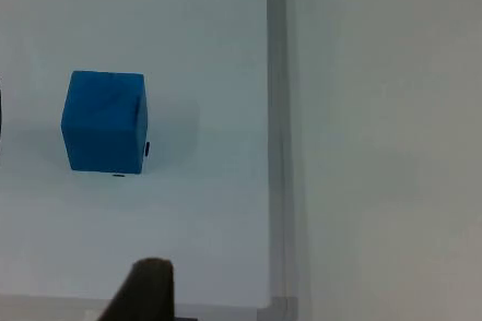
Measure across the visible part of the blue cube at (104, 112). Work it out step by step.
Physical size ≈ 6.9 cm
Edge pixels: (104, 72), (104, 173)
Size in the image = 173 − 72 = 101 px
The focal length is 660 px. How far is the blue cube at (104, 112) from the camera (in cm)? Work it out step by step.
Depth = focal length × physical size ÷ size in the image = 660 × 6.9 ÷ 101 = 45.1 cm
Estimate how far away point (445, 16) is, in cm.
57.5
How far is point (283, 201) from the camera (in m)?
0.449
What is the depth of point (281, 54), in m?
0.541
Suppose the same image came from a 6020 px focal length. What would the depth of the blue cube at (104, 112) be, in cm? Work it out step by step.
Depth = focal length × physical size ÷ size in the image = 6020 × 6.9 ÷ 101 = 411.3 cm
